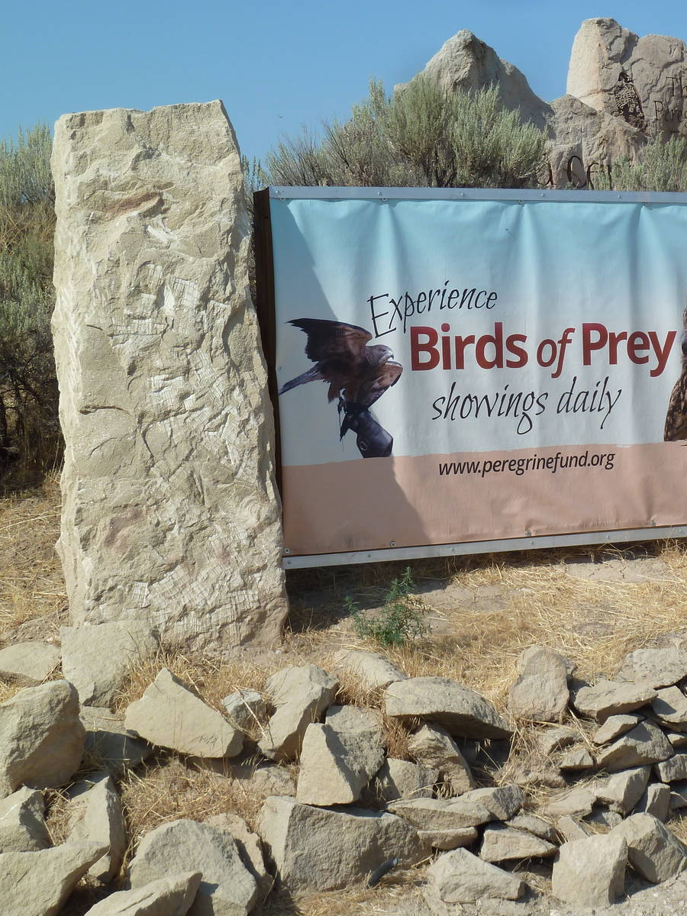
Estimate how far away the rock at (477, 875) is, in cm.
545.0
